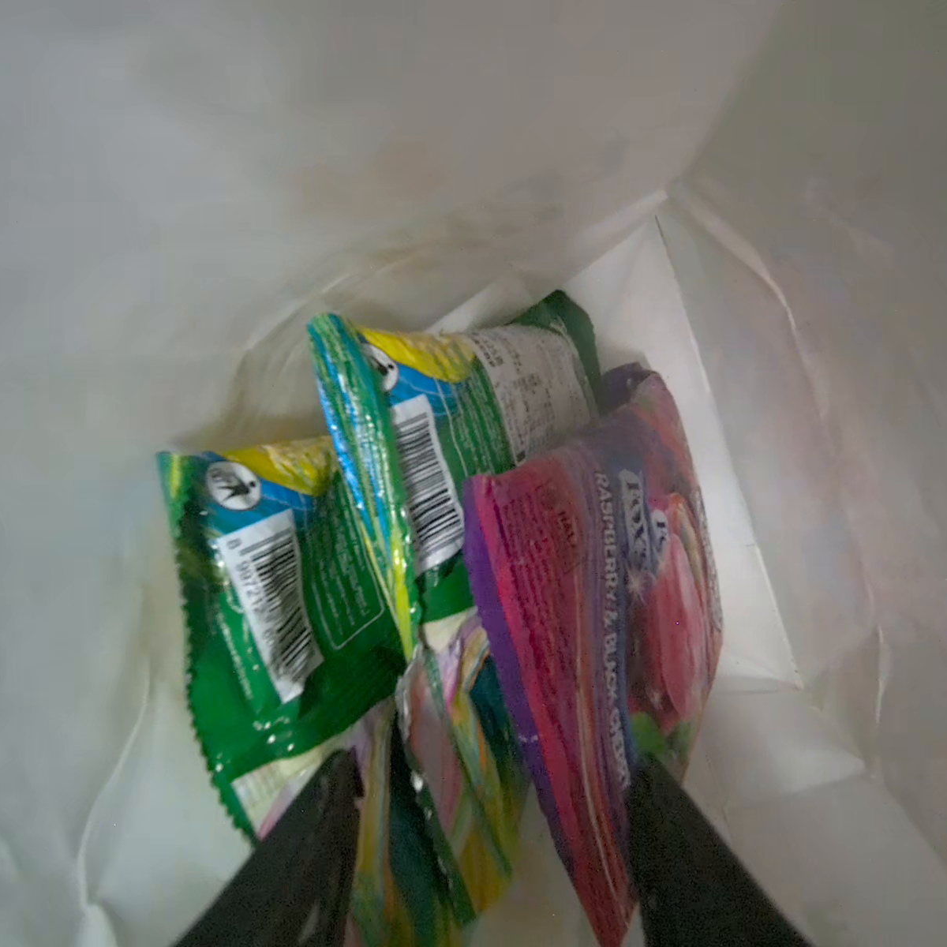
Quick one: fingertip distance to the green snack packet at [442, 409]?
0.08 m
